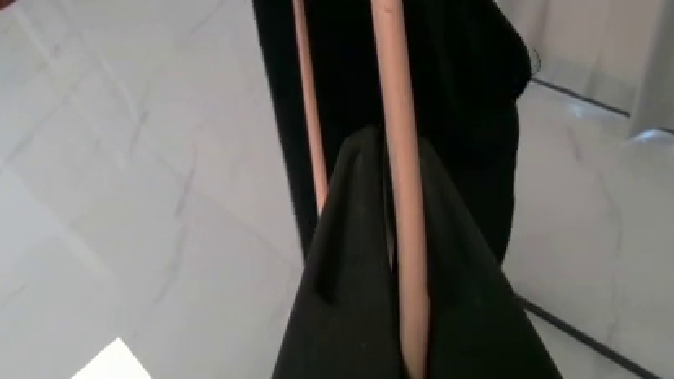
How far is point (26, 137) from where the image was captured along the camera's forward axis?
1.875 metres

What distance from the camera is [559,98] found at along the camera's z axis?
1555mm

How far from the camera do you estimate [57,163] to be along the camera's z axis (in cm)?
175.7

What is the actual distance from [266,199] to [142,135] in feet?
1.872

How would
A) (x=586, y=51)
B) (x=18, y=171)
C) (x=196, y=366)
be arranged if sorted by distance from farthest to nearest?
(x=18, y=171)
(x=586, y=51)
(x=196, y=366)

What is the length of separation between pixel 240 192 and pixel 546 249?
84.7cm

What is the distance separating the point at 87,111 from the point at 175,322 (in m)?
1.006

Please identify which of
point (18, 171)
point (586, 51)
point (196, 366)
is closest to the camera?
point (196, 366)

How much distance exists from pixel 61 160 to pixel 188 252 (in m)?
0.677

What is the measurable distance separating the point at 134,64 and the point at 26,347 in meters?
1.151

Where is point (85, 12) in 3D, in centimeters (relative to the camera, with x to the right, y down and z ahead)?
(-117.9, -83.1, 240.2)

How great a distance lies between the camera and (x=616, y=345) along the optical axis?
1110mm

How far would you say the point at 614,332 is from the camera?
1.126 m

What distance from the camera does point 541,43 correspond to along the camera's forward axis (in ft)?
5.028

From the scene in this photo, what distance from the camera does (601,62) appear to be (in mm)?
1439

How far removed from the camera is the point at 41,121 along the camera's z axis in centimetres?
192.5

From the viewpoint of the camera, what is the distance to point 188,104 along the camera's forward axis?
1842mm

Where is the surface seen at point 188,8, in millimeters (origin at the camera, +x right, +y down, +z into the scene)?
(-653, -792, 2253)

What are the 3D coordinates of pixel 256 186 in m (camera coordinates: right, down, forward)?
(-0.237, -0.011, 1.553)

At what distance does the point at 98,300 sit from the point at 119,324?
0.357ft

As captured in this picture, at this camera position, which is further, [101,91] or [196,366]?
[101,91]

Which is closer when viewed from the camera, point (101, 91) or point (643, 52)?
point (643, 52)

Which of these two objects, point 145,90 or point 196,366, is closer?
point 196,366
